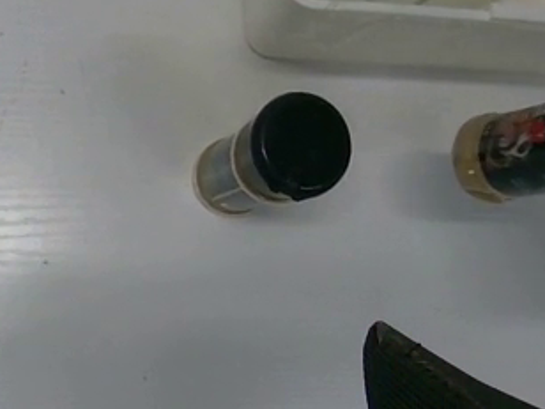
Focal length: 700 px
[request] What's the distance from my viewpoint to the spot at (519, 34) in inches?
[reply] 13.6
[request] What is the distance between the spot at (55, 275) and the spot at (246, 323), measured point to point in inches?
[reply] 4.0
[request] whats closer to the camera the spot at (48, 401) or the spot at (407, 151)
[reply] spot at (48, 401)
